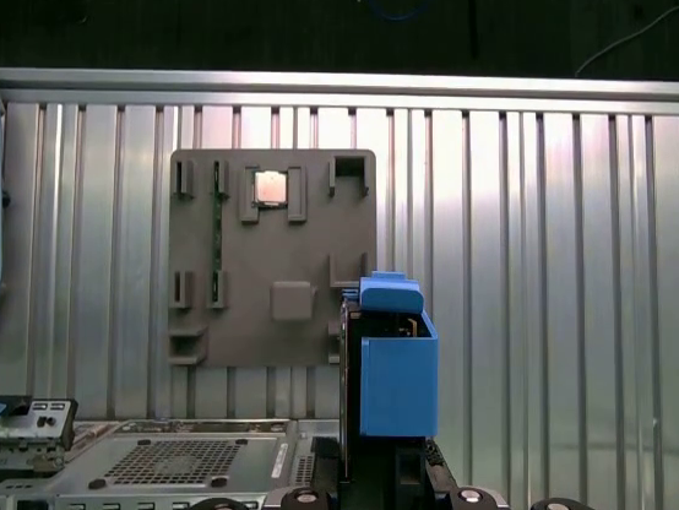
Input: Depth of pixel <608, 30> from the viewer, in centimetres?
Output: 136.3 cm
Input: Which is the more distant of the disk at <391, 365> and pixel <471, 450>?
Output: Pixel <471, 450>
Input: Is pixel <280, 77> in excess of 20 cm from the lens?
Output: Yes
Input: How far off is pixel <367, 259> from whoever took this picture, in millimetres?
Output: 478 mm
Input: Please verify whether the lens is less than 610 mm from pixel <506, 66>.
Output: No
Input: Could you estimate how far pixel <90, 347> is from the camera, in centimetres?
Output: 48.3 cm
